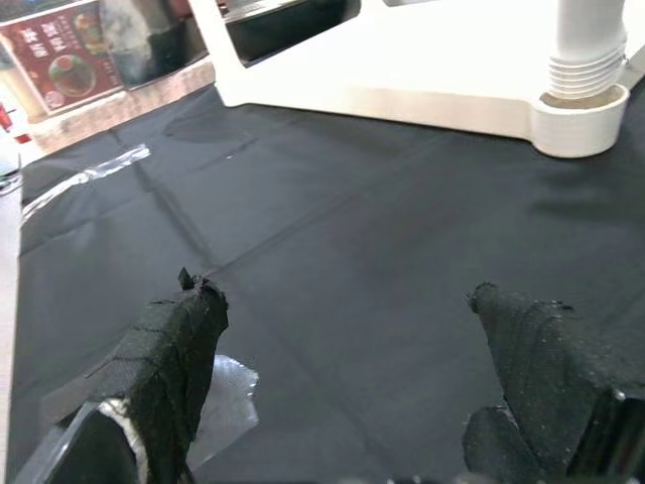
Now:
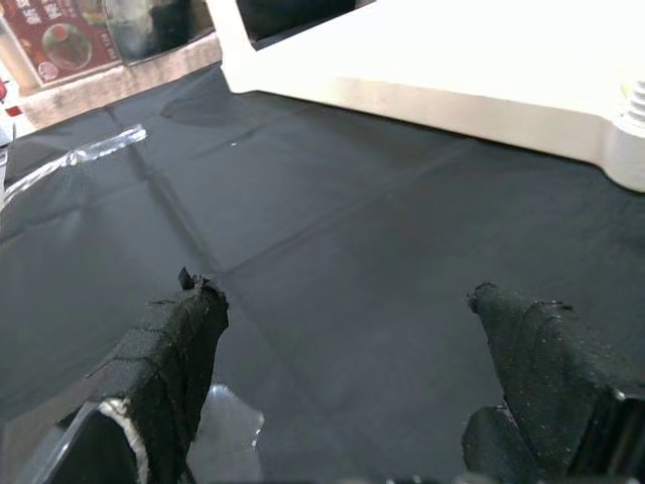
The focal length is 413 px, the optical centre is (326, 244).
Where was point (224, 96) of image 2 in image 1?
[221, 113]
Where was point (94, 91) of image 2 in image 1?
[98, 115]
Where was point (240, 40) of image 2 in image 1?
[231, 60]
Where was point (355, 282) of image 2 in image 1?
[337, 265]
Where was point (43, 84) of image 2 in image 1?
[50, 111]
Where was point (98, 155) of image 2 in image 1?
[106, 173]
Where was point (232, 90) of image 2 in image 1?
[225, 104]
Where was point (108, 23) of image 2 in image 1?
[109, 52]
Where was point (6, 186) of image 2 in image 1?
[24, 205]
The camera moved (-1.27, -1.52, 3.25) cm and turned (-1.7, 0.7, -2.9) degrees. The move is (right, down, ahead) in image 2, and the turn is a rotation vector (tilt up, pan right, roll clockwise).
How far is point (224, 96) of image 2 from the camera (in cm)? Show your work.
Match in image 1: (221, 113)
Lens distortion: small
Without the rotation = (221, 113) rotated by (1.7, -0.7, 2.9) degrees = (222, 94)
Disparity in x = 222 − 224 = -2 px, too small to triangulate
Depth by eye ≈ 55.7 cm
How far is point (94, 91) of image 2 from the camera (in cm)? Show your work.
Match in image 1: (98, 115)
Lens distortion: small
Without the rotation = (98, 115) rotated by (1.7, -0.7, 2.9) degrees = (96, 89)
Disparity in x = 96 − 94 = 2 px, too small to triangulate
Depth by eye ≈ 91.0 cm
